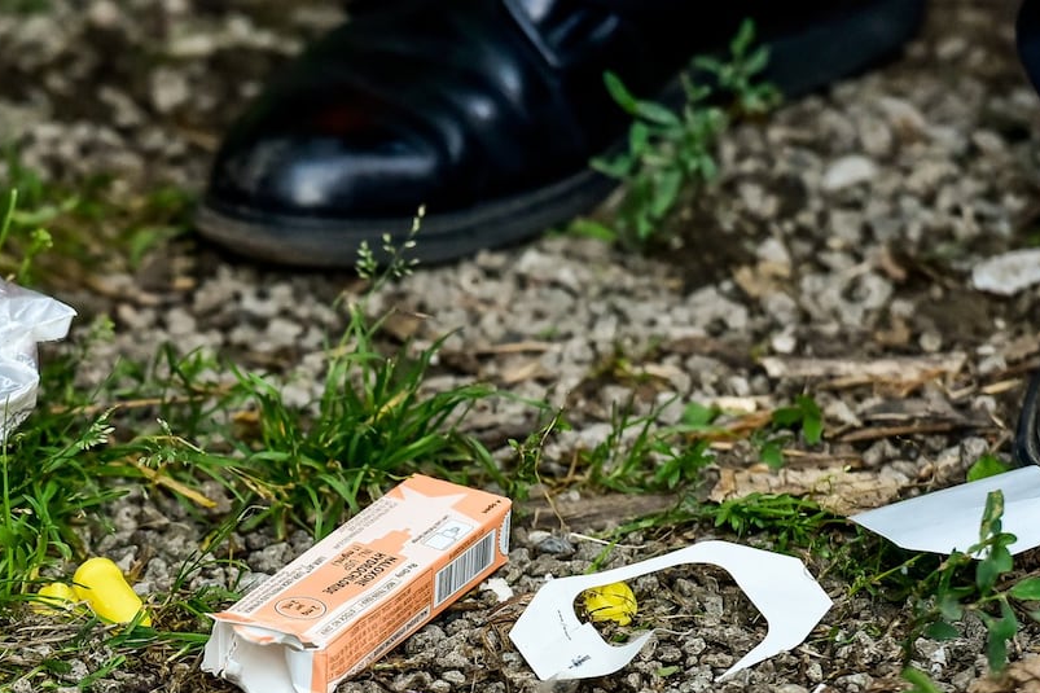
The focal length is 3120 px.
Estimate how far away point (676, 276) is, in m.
1.69
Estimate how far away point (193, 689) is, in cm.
139.1
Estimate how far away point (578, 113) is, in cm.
172.1
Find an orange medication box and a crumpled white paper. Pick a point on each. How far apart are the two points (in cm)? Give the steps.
Orange medication box: pixel (359, 591), depth ≈ 138.5 cm
Crumpled white paper: pixel (601, 658), depth ≈ 138.5 cm
Gap in the image plane ≈ 11.2 cm
Depth gap = 138.5 − 138.5 = 0.0 cm
Straight-line distance = √(gap in the image plane² + depth gap²) = √(11.2² + 0.0²) = 11.2 cm
